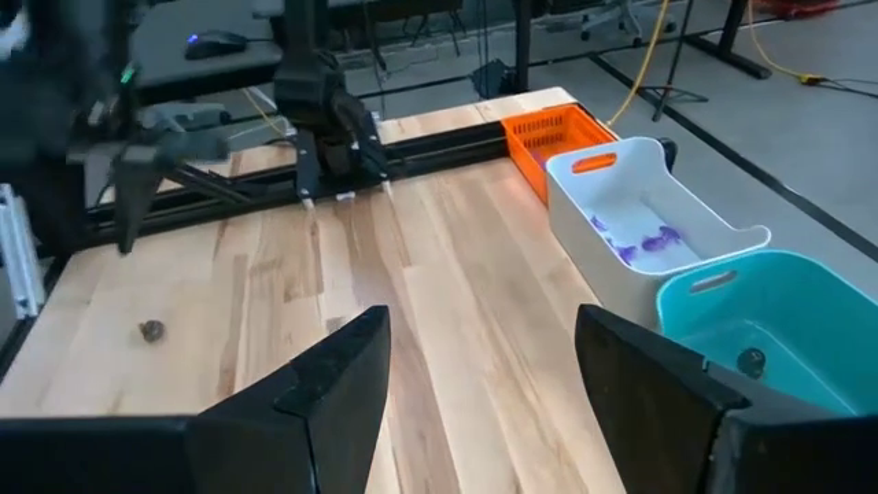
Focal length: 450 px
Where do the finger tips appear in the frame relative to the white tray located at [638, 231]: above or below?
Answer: Below.
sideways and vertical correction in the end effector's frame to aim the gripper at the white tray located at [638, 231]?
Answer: 20.6 cm right; 10.5 cm down.
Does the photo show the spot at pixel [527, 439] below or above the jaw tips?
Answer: Below.
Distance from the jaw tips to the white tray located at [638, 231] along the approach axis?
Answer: About 38.3 cm.
